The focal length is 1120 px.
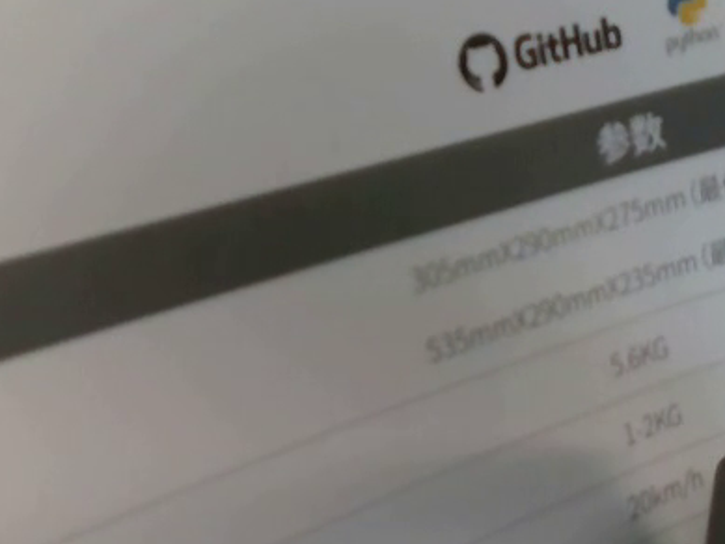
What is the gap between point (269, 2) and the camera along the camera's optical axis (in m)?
0.118

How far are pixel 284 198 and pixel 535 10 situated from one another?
0.106 ft

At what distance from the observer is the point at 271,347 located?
11.8 centimetres

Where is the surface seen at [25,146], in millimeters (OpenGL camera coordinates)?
(-33, 12, -108)

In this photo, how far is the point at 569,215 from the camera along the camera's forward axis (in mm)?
117

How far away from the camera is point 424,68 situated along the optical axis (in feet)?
0.360

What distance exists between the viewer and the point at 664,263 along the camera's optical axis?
0.122m

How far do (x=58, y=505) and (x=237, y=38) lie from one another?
0.051 m

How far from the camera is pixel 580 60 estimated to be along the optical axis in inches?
4.63

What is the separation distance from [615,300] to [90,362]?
5.5 centimetres

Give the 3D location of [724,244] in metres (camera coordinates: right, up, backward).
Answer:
(0.040, 0.003, -0.125)

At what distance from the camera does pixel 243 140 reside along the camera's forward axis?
4.61 inches

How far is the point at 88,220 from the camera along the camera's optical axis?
0.111m

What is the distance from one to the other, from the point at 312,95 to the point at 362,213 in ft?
0.060

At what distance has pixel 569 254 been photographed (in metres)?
0.117

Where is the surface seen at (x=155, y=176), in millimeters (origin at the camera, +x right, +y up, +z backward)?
(-21, 10, -113)

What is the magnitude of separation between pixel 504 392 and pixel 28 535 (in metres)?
0.050
